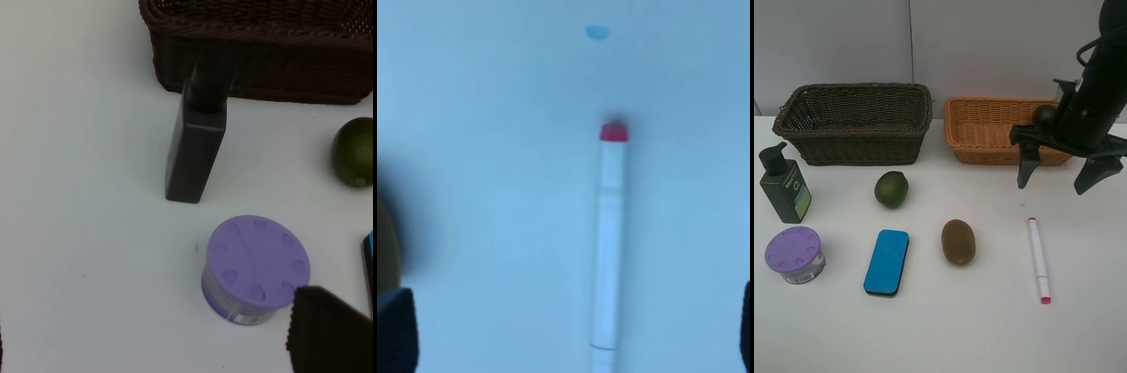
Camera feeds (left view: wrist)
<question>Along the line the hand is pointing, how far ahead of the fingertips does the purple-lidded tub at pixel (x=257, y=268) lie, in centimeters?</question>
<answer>19.3 centimeters</answer>
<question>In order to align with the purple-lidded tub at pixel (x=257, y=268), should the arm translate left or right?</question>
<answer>right</answer>
